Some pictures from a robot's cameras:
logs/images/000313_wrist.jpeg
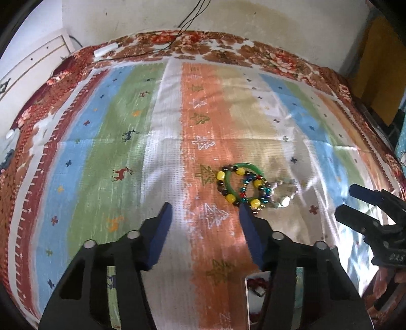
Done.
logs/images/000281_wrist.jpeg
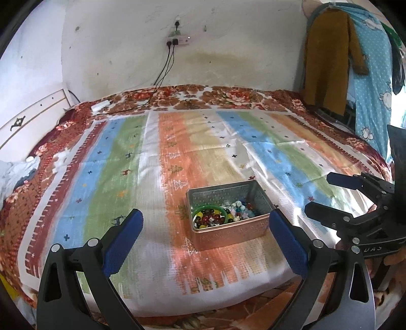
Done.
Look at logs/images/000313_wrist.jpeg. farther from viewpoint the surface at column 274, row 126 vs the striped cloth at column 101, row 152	The surface at column 274, row 126
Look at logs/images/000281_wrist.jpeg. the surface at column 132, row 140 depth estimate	55 centimeters
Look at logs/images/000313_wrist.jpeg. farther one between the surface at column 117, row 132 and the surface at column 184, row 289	The surface at column 117, row 132
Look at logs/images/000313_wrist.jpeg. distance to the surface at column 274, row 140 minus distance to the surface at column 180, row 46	-26 centimeters
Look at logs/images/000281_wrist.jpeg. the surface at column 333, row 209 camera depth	10 centimeters
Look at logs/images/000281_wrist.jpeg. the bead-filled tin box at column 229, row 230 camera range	22 centimeters
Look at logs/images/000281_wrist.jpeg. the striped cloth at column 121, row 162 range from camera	43 centimeters
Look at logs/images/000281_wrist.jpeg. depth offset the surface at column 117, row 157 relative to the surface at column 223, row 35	-41 centimeters
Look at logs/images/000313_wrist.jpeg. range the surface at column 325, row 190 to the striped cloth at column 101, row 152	46 centimeters
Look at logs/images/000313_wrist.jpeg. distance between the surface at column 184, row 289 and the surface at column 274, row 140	32 centimeters
